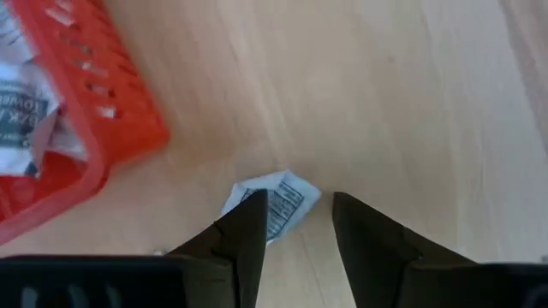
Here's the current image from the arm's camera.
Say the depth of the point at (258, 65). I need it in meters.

approx. 0.107 m

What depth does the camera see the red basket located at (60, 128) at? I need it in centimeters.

approx. 10.9 cm

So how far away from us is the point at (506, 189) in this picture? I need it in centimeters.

approx. 9.7 cm

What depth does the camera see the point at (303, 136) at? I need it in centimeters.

approx. 10.6 cm

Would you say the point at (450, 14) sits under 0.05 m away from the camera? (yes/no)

no

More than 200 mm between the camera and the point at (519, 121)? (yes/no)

no

